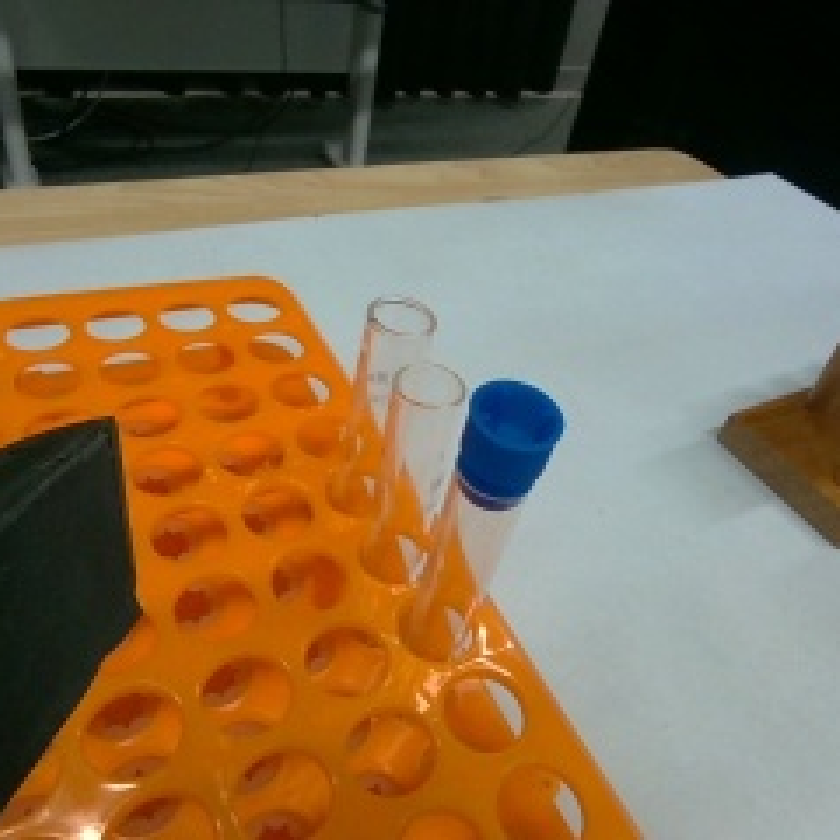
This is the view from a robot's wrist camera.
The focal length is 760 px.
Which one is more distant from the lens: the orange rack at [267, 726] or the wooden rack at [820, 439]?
The wooden rack.
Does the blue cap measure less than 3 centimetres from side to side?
Yes.
